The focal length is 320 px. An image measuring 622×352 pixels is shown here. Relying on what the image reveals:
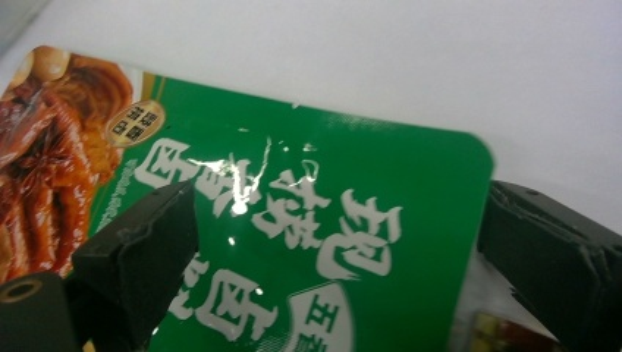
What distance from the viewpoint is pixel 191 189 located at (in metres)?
0.088

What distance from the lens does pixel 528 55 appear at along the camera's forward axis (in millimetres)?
115

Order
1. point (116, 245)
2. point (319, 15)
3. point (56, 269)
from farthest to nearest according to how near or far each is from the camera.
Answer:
point (319, 15), point (56, 269), point (116, 245)

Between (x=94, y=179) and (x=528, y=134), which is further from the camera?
(x=94, y=179)

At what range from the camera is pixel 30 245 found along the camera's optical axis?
0.126m

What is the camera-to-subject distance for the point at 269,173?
113mm

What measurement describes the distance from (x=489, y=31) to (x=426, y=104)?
39 mm

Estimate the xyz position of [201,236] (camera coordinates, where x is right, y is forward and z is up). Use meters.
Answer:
(-0.038, 0.110, -0.021)

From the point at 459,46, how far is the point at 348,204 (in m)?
0.077

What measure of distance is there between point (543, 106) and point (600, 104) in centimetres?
1.6

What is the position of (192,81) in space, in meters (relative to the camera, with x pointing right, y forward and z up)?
(-0.055, 0.149, 0.044)

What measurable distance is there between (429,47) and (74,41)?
0.188 m

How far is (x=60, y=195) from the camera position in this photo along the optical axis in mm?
130

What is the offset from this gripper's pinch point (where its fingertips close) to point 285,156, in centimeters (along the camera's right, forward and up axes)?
(-1.8, 0.2, 1.3)

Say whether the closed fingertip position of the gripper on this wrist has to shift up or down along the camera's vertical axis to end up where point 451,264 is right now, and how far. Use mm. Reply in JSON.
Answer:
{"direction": "down", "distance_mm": 19}

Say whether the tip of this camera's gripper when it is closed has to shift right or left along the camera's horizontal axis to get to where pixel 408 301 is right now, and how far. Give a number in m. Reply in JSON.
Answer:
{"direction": "right", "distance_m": 0.019}

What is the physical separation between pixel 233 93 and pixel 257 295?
8.0cm

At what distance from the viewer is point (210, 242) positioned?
10.9 cm

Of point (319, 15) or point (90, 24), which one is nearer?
point (319, 15)

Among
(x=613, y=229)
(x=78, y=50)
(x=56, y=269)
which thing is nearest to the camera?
(x=613, y=229)

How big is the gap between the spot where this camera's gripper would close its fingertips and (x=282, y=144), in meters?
0.027

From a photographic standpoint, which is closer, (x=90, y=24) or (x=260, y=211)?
(x=260, y=211)

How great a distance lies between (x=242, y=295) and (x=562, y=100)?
0.125 meters

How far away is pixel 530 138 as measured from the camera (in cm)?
10.6

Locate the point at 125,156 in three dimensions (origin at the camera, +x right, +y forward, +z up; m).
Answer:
(-0.075, 0.129, 0.008)

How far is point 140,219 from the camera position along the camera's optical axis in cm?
7.0

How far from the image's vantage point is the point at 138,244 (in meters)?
0.064
